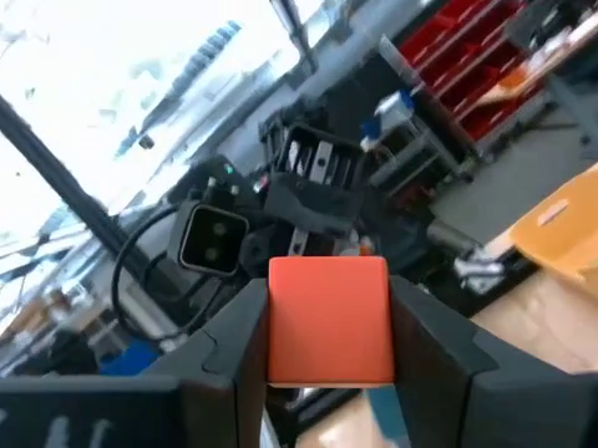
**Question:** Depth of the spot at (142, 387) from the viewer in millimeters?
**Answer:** 34

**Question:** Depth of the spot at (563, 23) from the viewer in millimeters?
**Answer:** 2155

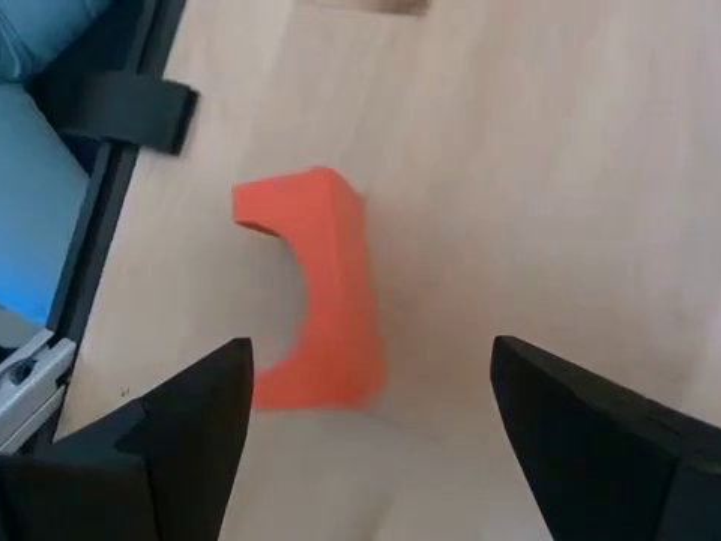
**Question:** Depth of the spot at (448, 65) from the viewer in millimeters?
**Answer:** 149

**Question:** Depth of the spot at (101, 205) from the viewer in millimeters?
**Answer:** 180

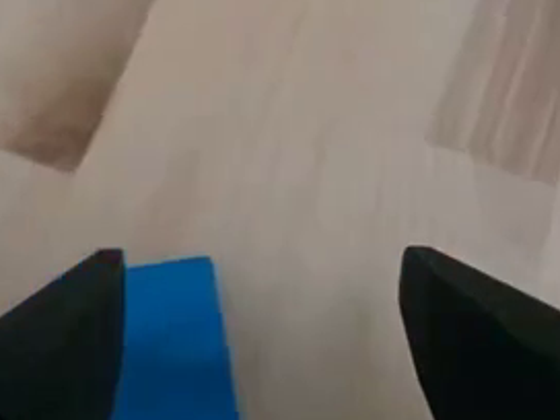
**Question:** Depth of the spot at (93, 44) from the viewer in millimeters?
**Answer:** 147

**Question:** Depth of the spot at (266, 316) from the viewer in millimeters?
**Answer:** 135

